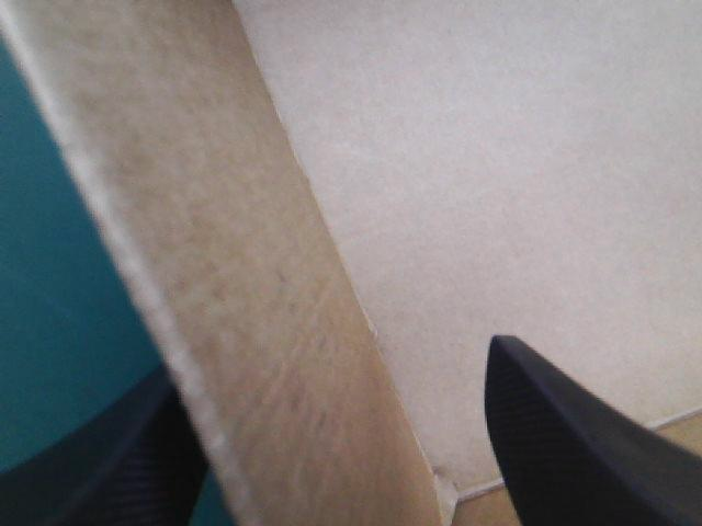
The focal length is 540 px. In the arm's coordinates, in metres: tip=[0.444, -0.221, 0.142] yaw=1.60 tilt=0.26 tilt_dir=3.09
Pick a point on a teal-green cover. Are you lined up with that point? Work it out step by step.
Teal-green cover: at (55, 275)
Going straight down, the gripper lands at: (347, 318)
Gap right in the image ≈ -0.090 m
Gap up in the image ≈ 0.017 m
Image right, in the arm's axes = (cos(yaw), sin(yaw)) = (cos(1.60), sin(1.60)) = (-0.029, 1.000)
Image up, in the arm's axes = (-sin(yaw), cos(yaw)) = (-1.000, -0.029)
Move = gap right × image right + gap up × image up = -0.090 × (-0.029, 1.000) + 0.017 × (-1.000, -0.029) = (-0.014, -0.090) m
Goal = tip + move = (0.444, -0.221) + (-0.014, -0.090) = (0.430, -0.311) m
Distance to move = √((-0.014)² + (-0.090)²) = 0.091 m
Lined up (within 0.02 m)? 0.091 ≥ 0.02, so no
